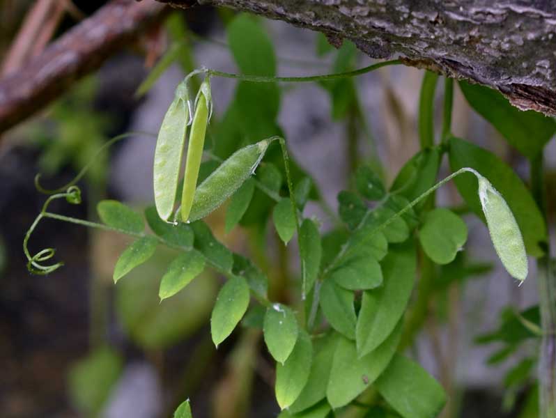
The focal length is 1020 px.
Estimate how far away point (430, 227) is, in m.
0.204
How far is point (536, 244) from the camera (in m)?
0.212
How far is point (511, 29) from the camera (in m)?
0.164
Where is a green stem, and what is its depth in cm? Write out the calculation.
Location: (292, 78)
Edges: (184, 80), (401, 63)
Apparent span = sqrt((401 - 184)^2 + (80 - 63)^2) = 218 px
True span ≈ 3.9 cm
Distance from the camera = focal length * true span / apparent span = 1020 * 3.9 / 218 = 18.2 cm
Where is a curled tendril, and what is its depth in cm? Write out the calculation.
Location: (88, 164)
Edges: (40, 191), (150, 133)
Apparent span = sqrt((150 - 40)^2 + (191 - 133)^2) = 124 px
True span ≈ 2.6 cm
Distance from the camera = focal length * true span / apparent span = 1020 * 2.6 / 124 = 21.4 cm
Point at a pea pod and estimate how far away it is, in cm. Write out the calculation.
Location: (195, 148)
Edges: (184, 219), (206, 79)
Apparent span = sqrt((206 - 184)^2 + (219 - 79)^2) = 142 px
True span ≈ 2.3 cm
Distance from the camera = focal length * true span / apparent span = 1020 * 2.3 / 142 = 16.5 cm
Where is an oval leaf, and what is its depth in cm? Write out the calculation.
Location: (502, 185)
Edges: (451, 139), (545, 240)
Apparent span = sqrt((545 - 451)^2 + (240 - 139)^2) = 138 px
True span ≈ 2.8 cm
Distance from the camera = focal length * true span / apparent span = 1020 * 2.8 / 138 = 20.7 cm
